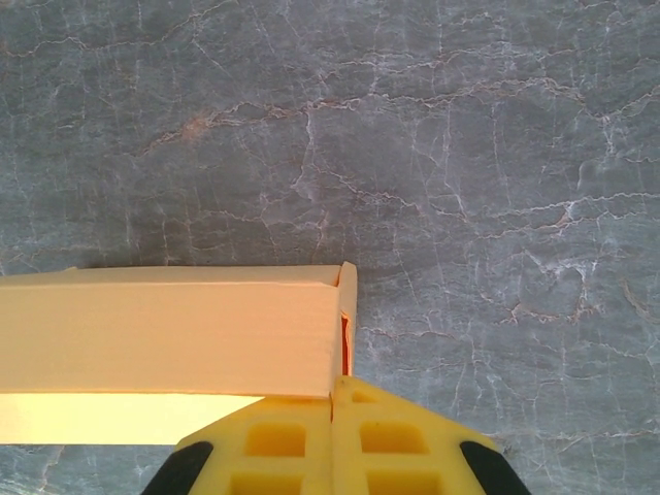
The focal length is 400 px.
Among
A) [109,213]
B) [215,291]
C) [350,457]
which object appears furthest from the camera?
[109,213]

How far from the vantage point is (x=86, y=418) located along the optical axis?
4.68 inches

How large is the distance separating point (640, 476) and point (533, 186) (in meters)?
0.162

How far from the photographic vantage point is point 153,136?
8.51 inches

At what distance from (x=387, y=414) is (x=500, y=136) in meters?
0.170

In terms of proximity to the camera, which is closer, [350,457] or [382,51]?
[350,457]

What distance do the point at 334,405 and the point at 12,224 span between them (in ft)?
0.796

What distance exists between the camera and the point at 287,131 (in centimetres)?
21.0

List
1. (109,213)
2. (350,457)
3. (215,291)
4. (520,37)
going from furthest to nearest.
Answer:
(109,213), (520,37), (215,291), (350,457)

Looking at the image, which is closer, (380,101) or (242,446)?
(242,446)

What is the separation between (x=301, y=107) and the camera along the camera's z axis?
0.682ft

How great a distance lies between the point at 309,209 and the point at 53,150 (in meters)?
0.148

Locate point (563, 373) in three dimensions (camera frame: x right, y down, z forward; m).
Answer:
(0.119, 0.067, 0.207)

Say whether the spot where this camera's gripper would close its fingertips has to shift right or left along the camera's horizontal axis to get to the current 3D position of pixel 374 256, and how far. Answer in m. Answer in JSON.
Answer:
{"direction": "right", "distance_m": 0.021}

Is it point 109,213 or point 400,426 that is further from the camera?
point 109,213

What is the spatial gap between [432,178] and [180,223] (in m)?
0.136

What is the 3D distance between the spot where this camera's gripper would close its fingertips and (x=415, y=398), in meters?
0.138

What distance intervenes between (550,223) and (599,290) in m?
0.043

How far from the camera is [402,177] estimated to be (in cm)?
20.6

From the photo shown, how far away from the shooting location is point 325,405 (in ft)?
0.249

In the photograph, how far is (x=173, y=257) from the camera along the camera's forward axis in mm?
221

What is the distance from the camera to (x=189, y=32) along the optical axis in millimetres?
210

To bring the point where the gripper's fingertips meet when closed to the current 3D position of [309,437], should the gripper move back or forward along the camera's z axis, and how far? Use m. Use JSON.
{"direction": "back", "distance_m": 0.027}

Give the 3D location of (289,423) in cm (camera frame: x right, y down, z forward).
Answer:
(-0.8, 3.2, 7.1)

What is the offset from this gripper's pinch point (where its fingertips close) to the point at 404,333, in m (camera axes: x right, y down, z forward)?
(0.037, 0.012, 0.120)

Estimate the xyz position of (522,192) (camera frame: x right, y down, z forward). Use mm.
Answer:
(94, -26, 201)

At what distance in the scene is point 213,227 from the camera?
0.218 m
